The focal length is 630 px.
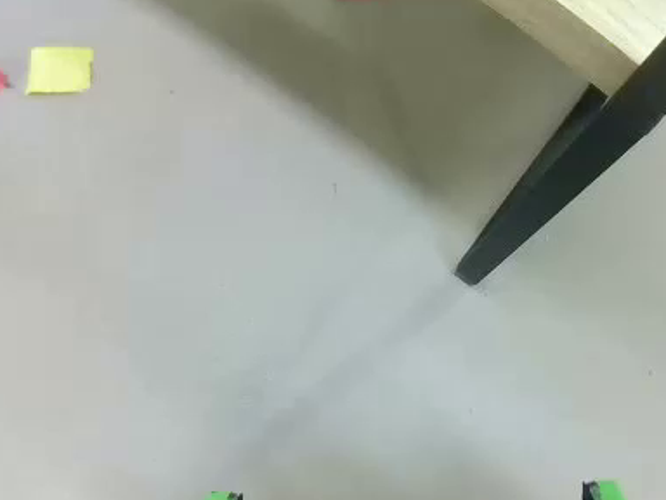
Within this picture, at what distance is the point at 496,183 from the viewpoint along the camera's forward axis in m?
0.28

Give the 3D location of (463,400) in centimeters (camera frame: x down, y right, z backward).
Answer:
(6.2, 5.4, -25.3)

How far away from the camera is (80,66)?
11.62 inches

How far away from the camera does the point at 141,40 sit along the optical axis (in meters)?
0.30

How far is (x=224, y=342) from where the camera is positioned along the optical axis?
26.2 centimetres

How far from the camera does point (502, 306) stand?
0.860 ft

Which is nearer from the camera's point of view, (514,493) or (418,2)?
(514,493)

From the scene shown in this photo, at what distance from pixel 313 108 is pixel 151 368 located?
0.14 meters

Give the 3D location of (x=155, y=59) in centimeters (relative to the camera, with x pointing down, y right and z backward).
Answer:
(-9.4, -8.7, -29.5)

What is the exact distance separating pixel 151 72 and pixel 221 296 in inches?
4.61

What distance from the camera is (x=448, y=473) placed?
9.68 inches

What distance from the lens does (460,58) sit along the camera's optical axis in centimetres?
29.2

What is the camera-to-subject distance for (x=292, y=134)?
283 millimetres

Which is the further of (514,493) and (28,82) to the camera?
(28,82)

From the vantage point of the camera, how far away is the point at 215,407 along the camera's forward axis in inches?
10.05

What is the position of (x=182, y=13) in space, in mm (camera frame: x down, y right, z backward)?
(-121, -76, -302)

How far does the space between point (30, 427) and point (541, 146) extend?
265 millimetres

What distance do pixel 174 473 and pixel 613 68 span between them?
8.73 inches

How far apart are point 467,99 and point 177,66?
0.14 metres

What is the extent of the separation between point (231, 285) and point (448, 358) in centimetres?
9.6
